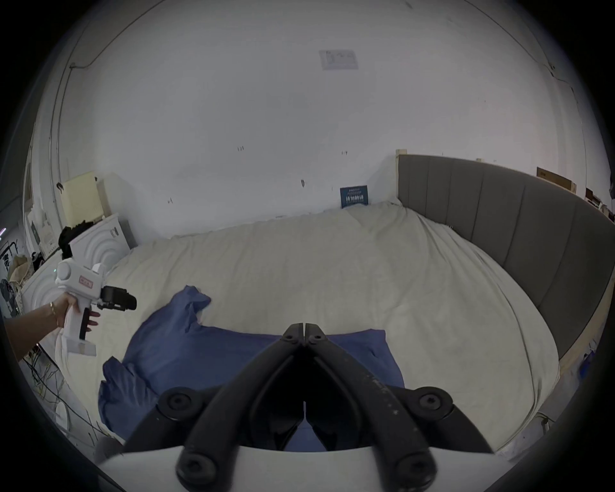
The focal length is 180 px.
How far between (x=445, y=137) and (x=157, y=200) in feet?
7.054

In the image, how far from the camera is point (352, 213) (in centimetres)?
92.6

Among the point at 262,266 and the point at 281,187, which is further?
the point at 281,187

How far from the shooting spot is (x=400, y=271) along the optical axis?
1.461 ft

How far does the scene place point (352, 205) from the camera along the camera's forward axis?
1.115 metres

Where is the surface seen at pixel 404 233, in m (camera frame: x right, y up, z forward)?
(0.355, 0.046, 0.608)

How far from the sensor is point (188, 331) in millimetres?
354

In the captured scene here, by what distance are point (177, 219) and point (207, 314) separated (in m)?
1.067

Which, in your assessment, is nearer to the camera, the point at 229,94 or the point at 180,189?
the point at 229,94

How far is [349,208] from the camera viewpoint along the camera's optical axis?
1035 mm

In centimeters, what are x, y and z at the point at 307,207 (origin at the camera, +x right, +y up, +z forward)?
(-0.4, 24.3, 112.2)

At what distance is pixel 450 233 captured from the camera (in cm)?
51.3

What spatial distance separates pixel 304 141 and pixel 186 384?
45.28 inches

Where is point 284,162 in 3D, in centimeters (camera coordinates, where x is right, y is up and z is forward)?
(-13.4, 49.3, 99.6)

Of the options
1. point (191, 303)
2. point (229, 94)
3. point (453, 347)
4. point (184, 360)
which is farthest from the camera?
point (229, 94)

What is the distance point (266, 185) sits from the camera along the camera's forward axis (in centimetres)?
105.1

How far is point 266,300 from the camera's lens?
0.436 m

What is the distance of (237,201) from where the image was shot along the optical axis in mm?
1086

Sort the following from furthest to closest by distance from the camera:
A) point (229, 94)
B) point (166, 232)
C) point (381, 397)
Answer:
point (166, 232) > point (229, 94) > point (381, 397)

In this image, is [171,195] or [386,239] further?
[171,195]

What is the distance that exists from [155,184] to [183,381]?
1367 mm

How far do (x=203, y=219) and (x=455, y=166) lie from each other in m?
1.416

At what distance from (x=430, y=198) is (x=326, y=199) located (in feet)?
2.016
